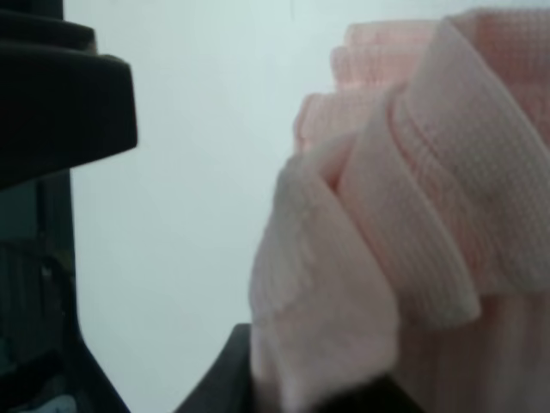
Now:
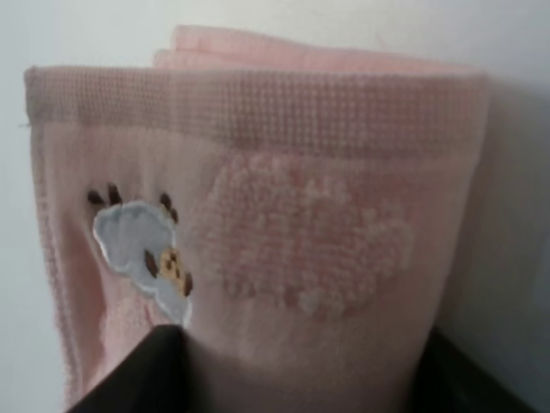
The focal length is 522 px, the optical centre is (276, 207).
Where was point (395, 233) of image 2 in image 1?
out of view
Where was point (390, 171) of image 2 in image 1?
out of view
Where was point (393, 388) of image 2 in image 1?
on the gripper
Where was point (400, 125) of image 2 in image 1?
out of view
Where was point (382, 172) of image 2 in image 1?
out of view
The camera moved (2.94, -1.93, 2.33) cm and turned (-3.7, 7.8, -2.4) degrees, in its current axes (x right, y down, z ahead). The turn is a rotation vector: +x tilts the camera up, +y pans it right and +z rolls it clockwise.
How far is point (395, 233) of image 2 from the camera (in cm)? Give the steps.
In image 1: out of view, so can't triangulate
Depth: about 9.4 cm
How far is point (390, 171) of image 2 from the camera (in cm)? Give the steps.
In image 1: out of view, so can't triangulate
Depth: about 9.3 cm
